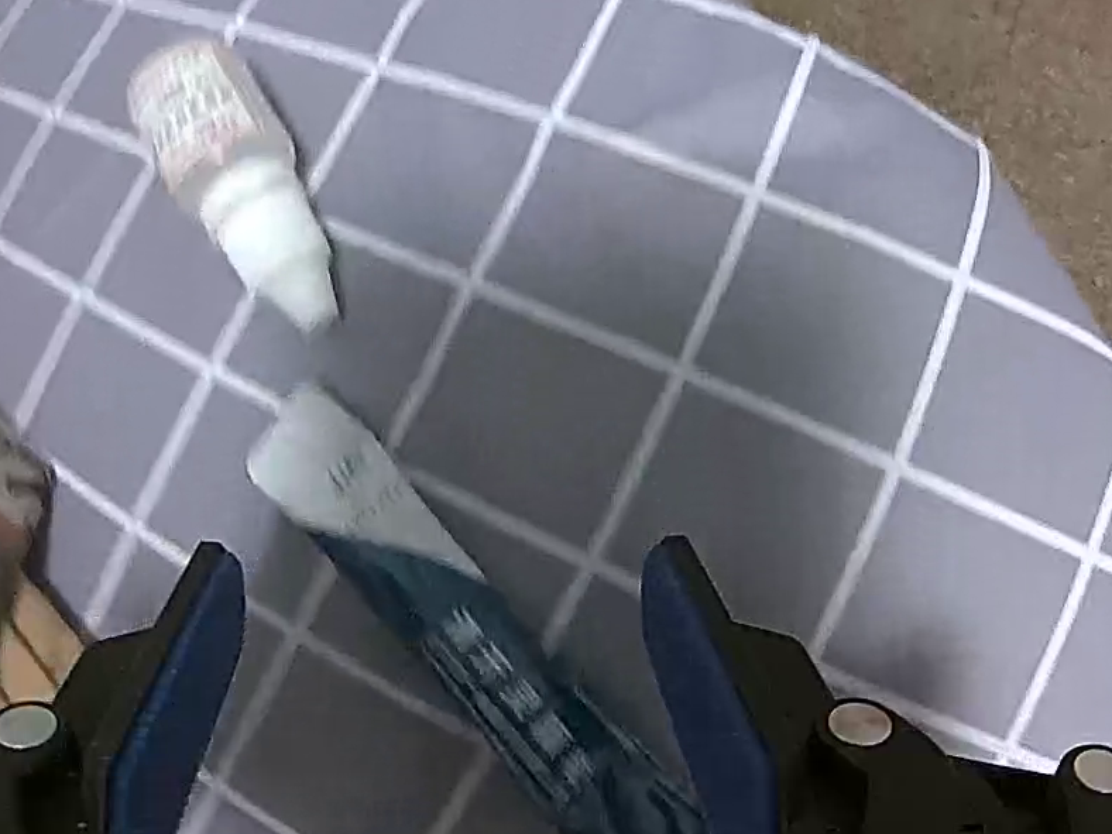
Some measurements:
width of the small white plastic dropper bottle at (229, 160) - 2.2 cm
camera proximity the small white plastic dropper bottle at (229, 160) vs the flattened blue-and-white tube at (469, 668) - The flattened blue-and-white tube
